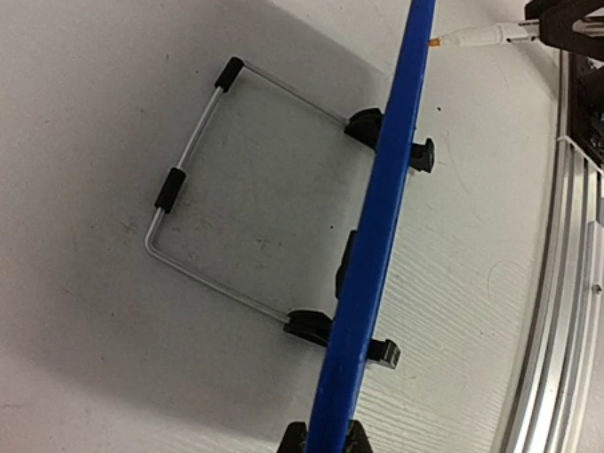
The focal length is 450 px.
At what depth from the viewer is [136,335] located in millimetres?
236

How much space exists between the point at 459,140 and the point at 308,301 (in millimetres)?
215

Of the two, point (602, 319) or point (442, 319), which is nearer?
point (442, 319)

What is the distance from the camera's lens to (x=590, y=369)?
36.7cm

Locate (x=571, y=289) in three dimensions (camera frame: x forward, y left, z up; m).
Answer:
(0.385, -0.260, -0.064)

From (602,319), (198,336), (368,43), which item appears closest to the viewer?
(198,336)

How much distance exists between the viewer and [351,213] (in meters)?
0.317

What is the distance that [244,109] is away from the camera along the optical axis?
1.004 feet

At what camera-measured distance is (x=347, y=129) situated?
1.096ft

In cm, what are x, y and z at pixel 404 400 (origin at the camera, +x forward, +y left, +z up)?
(29.1, -6.9, -12.0)

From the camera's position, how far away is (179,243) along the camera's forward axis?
0.261 m

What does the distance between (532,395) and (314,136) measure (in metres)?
0.279

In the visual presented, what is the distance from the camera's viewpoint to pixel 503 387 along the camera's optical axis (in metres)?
0.330

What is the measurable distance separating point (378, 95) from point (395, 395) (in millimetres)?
236

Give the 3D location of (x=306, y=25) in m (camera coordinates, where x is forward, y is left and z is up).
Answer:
(0.353, -0.002, 0.167)

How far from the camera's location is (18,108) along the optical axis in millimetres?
239

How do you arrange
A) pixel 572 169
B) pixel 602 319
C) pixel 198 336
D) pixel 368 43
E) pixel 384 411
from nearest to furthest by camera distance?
pixel 198 336 → pixel 384 411 → pixel 368 43 → pixel 602 319 → pixel 572 169

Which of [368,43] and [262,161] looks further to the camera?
[368,43]

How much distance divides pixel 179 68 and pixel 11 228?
15.4 cm

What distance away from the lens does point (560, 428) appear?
0.332 m

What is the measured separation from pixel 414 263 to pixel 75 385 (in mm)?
241

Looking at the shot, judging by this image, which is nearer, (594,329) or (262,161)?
(262,161)

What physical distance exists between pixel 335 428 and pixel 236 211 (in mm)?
220
